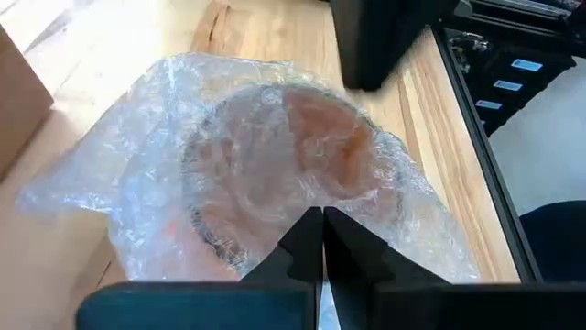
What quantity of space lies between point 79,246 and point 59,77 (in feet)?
0.59

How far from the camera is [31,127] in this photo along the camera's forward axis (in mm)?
232

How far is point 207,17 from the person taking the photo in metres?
0.39

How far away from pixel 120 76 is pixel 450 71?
15.52 inches

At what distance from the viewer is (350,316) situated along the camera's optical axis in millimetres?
73

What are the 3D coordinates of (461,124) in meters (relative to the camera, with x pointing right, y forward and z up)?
(0.189, 0.337, 0.050)

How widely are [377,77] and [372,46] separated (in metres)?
0.01

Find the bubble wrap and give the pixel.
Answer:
(157,165)

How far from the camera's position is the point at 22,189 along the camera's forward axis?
0.22 meters

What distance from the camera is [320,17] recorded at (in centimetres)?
44.5

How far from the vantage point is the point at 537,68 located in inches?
18.39

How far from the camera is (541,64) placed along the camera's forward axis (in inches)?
18.17

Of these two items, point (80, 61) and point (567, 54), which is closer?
point (80, 61)

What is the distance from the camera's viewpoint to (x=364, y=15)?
0.09 m

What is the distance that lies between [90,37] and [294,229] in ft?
1.21

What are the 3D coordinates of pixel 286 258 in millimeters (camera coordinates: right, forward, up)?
(-2, 67, -20)

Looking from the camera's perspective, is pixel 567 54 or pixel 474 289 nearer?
pixel 474 289

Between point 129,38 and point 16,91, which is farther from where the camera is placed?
point 129,38
